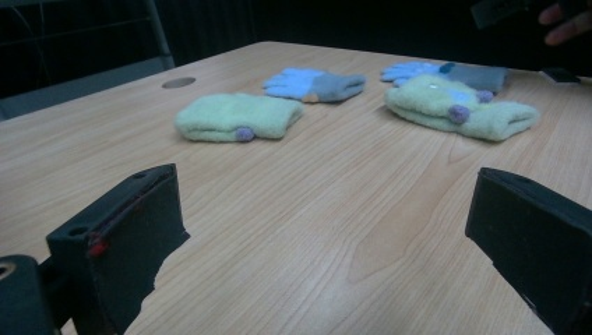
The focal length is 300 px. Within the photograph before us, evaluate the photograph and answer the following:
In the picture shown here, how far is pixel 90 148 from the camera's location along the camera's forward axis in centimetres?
29.8

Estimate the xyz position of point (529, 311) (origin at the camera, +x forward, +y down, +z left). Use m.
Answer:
(0.130, 0.063, -0.101)

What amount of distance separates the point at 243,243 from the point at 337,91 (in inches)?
7.94

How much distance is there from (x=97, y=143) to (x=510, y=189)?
346 millimetres

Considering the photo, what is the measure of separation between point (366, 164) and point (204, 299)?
0.15m

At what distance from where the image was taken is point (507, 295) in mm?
136

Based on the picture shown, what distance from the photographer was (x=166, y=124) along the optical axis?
1.072 feet

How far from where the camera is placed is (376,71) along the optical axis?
16.00 inches

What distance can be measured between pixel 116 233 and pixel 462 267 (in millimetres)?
153

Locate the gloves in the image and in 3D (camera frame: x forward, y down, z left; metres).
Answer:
(238, 117), at (0.279, -0.046, 0.053)

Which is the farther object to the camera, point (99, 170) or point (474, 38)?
point (474, 38)

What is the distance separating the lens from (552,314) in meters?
0.07

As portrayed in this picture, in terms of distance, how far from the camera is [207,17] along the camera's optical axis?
5.266ft

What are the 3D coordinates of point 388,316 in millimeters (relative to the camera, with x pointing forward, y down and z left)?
(133, 66, -41)

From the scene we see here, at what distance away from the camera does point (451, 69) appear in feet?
1.15

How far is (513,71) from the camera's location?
0.37 metres

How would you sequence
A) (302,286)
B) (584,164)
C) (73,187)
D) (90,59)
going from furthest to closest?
(90,59)
(73,187)
(584,164)
(302,286)

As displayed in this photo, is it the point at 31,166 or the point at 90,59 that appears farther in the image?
the point at 90,59
